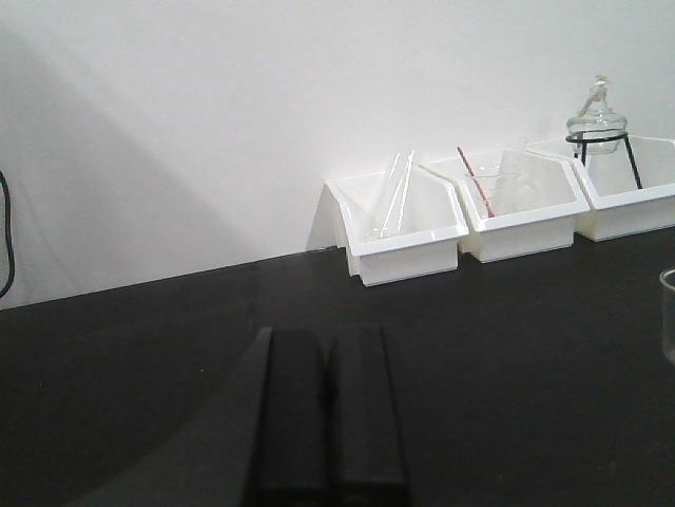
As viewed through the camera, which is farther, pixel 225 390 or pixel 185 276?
pixel 185 276

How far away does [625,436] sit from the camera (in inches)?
14.26

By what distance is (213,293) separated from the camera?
76.8cm

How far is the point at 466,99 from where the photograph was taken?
2.844 ft

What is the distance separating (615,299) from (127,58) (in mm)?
727

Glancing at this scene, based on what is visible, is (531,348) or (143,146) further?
(143,146)

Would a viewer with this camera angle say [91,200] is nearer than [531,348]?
No

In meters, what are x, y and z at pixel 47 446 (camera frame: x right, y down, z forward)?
(-0.249, 0.193, 0.468)

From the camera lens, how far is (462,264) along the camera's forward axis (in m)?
0.714

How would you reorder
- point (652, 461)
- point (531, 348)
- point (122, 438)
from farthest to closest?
point (531, 348) > point (122, 438) > point (652, 461)

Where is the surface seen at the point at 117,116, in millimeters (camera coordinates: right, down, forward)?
(-322, -174, 806)

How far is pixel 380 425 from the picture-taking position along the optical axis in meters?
0.082

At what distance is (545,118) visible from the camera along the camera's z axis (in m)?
0.892

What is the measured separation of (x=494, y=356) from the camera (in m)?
0.489

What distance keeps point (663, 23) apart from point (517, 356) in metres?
0.718

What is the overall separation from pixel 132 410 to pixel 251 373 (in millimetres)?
466

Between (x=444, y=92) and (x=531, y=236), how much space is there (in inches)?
11.49

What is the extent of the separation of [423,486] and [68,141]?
2.820ft

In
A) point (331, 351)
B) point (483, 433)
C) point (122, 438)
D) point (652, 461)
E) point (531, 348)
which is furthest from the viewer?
point (531, 348)

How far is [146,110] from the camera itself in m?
0.809

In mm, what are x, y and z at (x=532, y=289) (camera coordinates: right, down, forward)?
(238, 70, 607)

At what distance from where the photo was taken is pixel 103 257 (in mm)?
858

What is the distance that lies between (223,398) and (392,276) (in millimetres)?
618
